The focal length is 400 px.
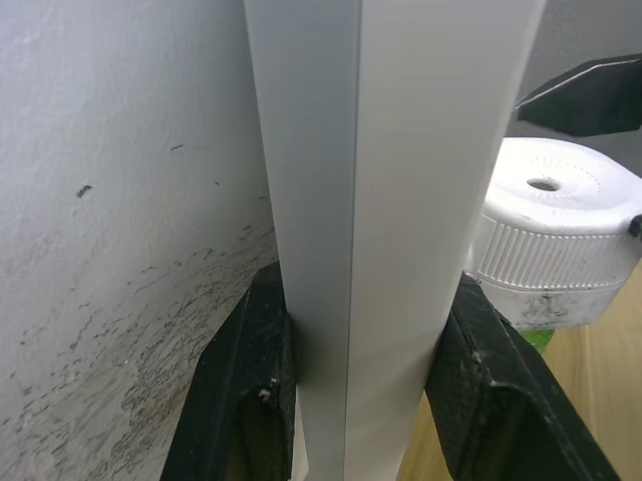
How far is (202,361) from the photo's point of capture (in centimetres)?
6.3

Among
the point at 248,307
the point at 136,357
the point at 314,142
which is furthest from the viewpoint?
the point at 136,357

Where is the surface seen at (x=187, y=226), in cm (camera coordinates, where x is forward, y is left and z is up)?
(9.8, 3.3, 0.3)

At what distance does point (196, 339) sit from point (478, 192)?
9.3 centimetres

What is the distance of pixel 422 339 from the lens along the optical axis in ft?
0.222

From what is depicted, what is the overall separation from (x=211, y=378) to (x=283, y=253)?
22 millimetres

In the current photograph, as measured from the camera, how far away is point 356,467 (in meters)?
0.096

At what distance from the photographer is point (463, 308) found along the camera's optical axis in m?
0.069

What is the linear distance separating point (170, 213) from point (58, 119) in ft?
0.099

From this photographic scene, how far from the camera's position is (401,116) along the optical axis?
48 millimetres

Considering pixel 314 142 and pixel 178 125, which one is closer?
pixel 314 142

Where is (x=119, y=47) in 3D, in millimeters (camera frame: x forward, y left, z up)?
(71, 37, 35)

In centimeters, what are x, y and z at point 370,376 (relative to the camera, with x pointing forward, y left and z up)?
(7.2, -0.9, -2.5)

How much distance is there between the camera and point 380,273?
0.190 feet

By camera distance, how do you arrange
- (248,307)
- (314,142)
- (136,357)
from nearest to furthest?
(314,142) < (248,307) < (136,357)

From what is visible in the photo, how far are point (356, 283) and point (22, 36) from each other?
6.4 cm

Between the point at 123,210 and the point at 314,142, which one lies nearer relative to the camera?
the point at 314,142

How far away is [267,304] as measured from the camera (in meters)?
0.072

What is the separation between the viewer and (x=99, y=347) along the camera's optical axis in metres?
0.089

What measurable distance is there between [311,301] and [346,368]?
0.015 m

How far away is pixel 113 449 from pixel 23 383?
3.8cm

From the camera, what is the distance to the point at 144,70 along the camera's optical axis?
0.249 ft
